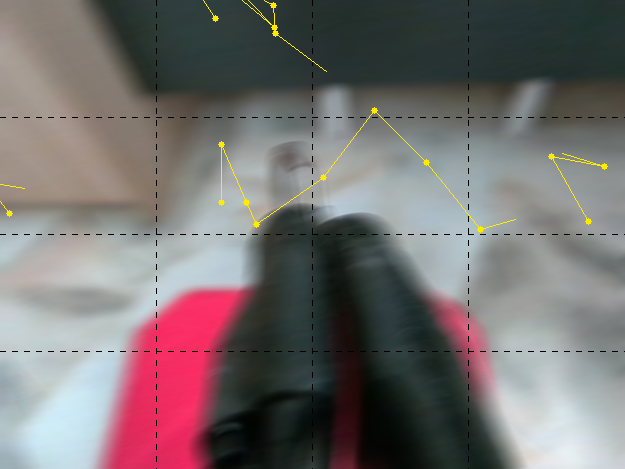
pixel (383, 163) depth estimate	0.979 m
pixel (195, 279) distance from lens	0.877 m
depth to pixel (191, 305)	0.351 m
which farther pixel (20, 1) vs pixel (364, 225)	Pixel (20, 1)
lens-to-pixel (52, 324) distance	0.861 m
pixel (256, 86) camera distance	0.821 m
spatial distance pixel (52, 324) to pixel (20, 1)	0.576 m
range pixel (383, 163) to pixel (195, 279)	0.469 m
